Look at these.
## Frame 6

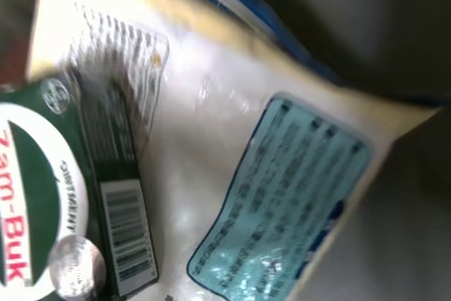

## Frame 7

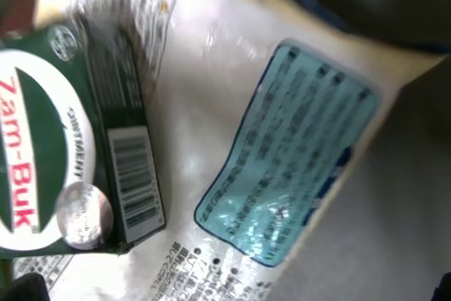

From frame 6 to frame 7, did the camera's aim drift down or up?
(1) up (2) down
2
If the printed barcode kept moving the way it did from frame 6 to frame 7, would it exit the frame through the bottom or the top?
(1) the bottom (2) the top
2
